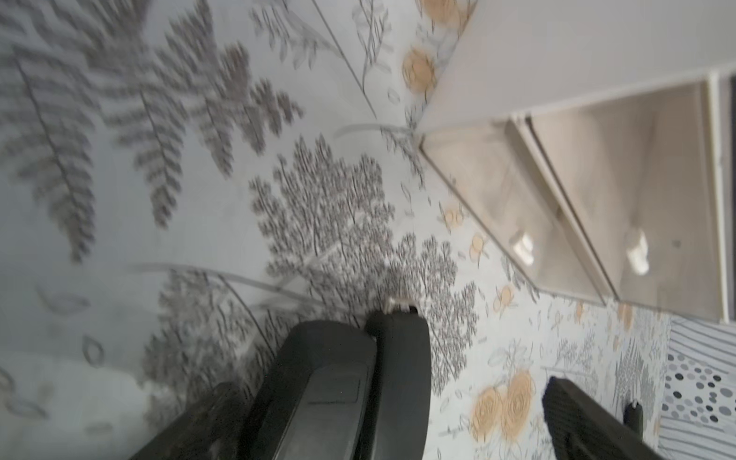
Question: The surface at (617, 252) closer than 300 mm to the lens?
Answer: Yep

Question: Between the surface at (539, 355) and the surface at (273, 35), which is at greater depth? Answer in a sentence.
Answer: Comparing the surface at (273, 35) and the surface at (539, 355), the more distant object is the surface at (539, 355).

Question: Given the surface at (59, 85) and the surface at (414, 441), return the one farther from the camera. Answer in a sentence.
Answer: Comparing the surface at (59, 85) with the surface at (414, 441), the object at greater depth is the surface at (414, 441).

Question: Depth to the surface at (225, 165), please. A rough figure will do. Answer in a sentence.
Answer: The range from the camera to the surface at (225, 165) is 95 mm.

Question: distance camera the surface at (689, 167)
A rough figure will do. Answer in a sentence.
Answer: From the lens, the surface at (689, 167) is about 87 mm away.

Question: Determine the distance from the surface at (689, 167) to the surface at (617, 252). A rough figure will do. Answer in a sentence.
Answer: The distance of the surface at (689, 167) from the surface at (617, 252) is about 58 mm.

